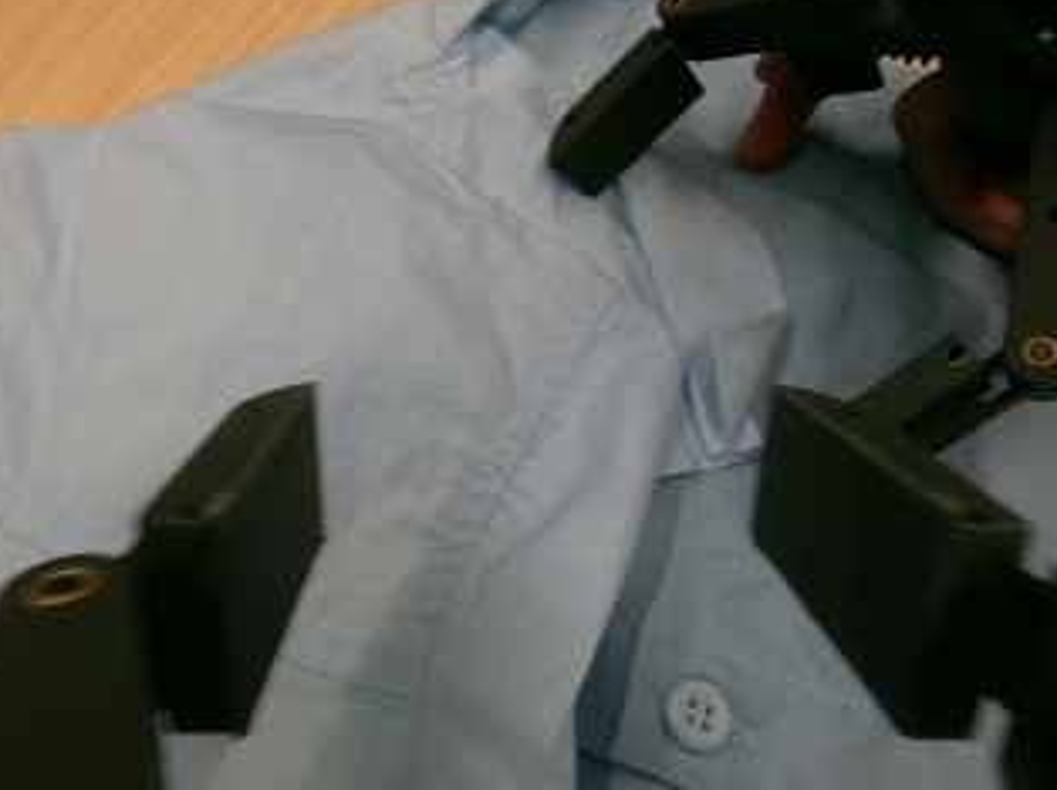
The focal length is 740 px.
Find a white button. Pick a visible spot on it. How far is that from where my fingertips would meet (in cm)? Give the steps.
Where the fingertips would meet: at (538, 433), depth ~ 11.4 cm
White button: at (697, 717), depth ~ 12.9 cm
Forward = object depth - fingertip depth = 12.9 - 11.4 = 1.5 cm
Right of the fingertips ~ 3.0 cm
Down from the fingertips ~ 5.1 cm
Distance = sqrt(forward**2 + right**2 + down**2) = sqrt(1.5**2 + 3.0**2 + 5.1**2) = 6.1 cm
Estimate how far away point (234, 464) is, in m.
0.076
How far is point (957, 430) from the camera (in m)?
0.131
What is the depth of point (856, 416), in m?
0.090
